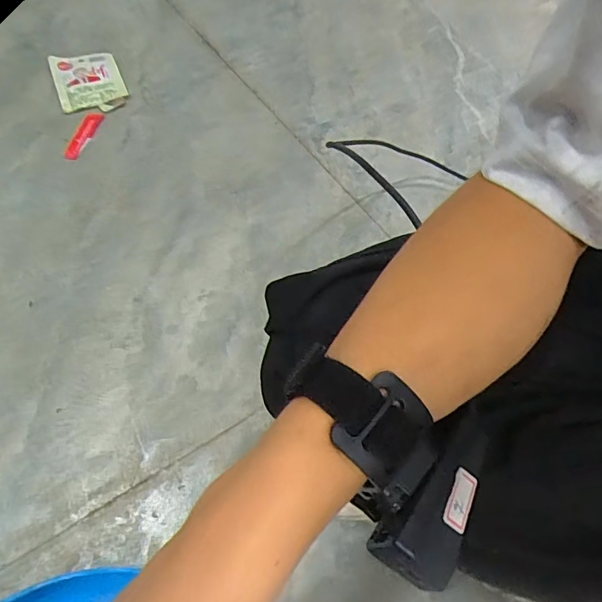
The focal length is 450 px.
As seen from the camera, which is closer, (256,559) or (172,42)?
(256,559)

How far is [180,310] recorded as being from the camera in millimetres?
465

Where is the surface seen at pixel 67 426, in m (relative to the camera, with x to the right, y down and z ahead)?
(-0.206, 0.111, 0.400)

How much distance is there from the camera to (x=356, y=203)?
55.2 cm

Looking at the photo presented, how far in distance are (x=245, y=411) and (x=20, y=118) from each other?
0.52 metres

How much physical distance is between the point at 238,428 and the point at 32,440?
0.18 metres

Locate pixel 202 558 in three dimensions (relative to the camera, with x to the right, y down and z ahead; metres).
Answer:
(-0.032, 0.083, 0.146)

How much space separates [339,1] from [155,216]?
562 mm

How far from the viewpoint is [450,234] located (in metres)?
0.21

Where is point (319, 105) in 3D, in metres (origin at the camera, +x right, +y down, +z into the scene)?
(0.026, -0.277, 0.645)

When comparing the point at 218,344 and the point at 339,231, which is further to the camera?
the point at 339,231

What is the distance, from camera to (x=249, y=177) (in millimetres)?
564

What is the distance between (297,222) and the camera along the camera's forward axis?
53.1 centimetres

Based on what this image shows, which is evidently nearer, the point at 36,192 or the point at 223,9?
the point at 36,192

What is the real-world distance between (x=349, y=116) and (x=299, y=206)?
7.25 inches

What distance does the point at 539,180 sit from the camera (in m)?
0.21

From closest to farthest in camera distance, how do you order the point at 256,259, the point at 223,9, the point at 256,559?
the point at 256,559 → the point at 256,259 → the point at 223,9

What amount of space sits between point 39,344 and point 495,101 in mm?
671

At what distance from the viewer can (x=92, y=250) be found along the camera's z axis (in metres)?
0.50

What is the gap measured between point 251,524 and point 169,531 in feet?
0.82

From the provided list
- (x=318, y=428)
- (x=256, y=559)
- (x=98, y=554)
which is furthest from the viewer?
(x=98, y=554)

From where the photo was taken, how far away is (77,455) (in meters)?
0.39

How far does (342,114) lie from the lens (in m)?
0.64
